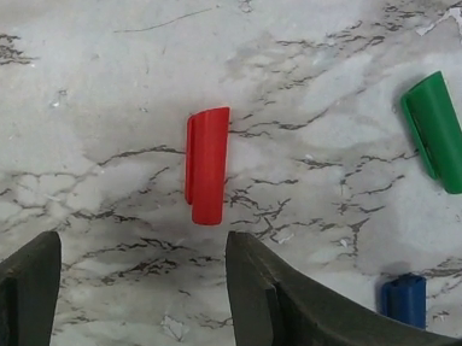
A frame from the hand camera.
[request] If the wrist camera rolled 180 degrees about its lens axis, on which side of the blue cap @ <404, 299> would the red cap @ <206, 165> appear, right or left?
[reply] right
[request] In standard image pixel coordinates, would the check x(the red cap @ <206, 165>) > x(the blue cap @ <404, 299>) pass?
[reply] no
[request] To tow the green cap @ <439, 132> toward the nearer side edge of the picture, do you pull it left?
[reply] no
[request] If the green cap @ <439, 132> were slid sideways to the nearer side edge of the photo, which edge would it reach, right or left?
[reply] right
